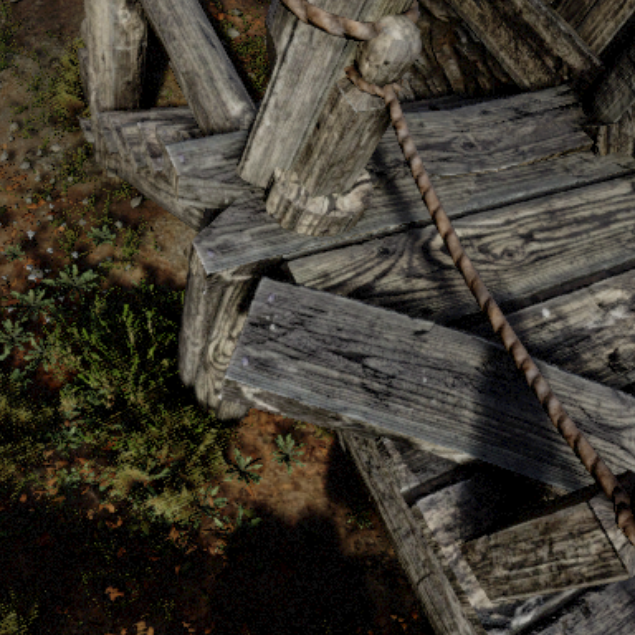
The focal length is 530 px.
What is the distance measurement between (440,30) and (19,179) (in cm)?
382

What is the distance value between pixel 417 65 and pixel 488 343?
10.0 ft

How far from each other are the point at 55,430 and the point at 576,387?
341cm

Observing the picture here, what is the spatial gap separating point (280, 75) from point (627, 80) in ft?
6.98

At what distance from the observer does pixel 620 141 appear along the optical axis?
10.3 ft

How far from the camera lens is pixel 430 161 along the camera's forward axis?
8.78ft

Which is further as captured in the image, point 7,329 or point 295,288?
point 7,329

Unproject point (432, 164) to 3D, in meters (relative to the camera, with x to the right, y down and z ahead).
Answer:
(0.55, -0.74, 2.66)

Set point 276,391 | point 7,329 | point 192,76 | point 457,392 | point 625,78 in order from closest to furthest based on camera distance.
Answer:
point 276,391
point 457,392
point 192,76
point 625,78
point 7,329

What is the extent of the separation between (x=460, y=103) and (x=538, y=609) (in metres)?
2.92

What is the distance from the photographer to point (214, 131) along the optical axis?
2.53 meters

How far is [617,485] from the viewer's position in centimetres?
136

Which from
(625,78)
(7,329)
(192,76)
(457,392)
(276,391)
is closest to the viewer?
(276,391)

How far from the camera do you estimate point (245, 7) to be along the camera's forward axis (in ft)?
18.5

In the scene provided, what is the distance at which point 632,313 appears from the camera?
256 centimetres

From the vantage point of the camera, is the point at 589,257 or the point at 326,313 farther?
the point at 589,257

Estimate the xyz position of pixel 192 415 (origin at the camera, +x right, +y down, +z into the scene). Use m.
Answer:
(-0.95, 0.75, 3.91)

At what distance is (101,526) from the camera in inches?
137

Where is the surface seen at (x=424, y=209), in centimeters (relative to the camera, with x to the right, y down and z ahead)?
(49, -50, 252)

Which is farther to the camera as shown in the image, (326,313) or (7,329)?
(7,329)

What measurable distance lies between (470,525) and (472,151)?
1.87 metres

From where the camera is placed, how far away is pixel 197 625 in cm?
318

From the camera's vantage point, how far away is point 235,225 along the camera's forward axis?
2.18 metres
